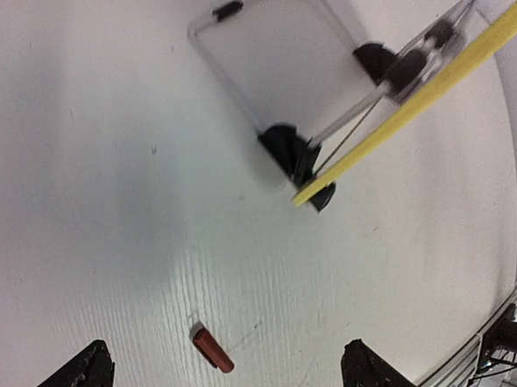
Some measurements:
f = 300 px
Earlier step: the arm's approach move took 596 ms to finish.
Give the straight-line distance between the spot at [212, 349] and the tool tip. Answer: I estimate 4.8 in.
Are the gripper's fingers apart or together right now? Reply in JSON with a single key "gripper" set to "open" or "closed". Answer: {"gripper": "open"}
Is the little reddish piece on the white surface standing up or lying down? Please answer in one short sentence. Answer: It is lying down on its side.
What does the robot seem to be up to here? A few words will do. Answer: Probably reaching for the small red object
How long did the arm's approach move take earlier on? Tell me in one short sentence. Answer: The approach move took 596 ms.
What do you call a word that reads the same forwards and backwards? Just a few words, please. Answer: A palindrome
